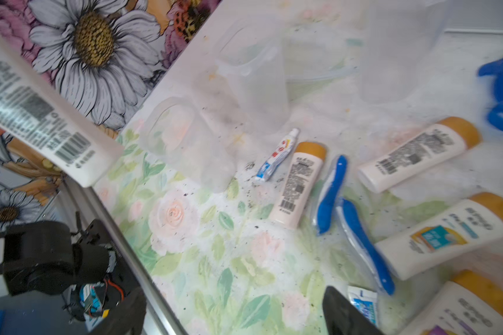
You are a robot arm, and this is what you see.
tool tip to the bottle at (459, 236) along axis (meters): 0.09
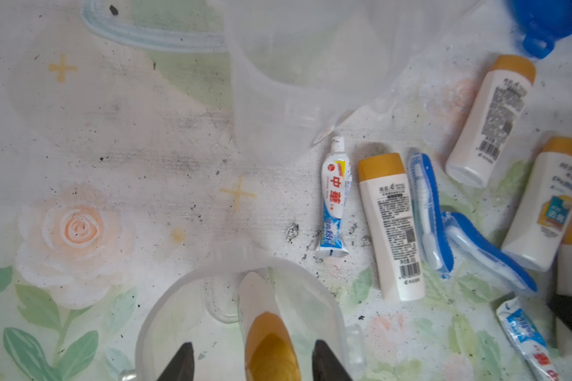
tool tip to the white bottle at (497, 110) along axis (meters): 0.18
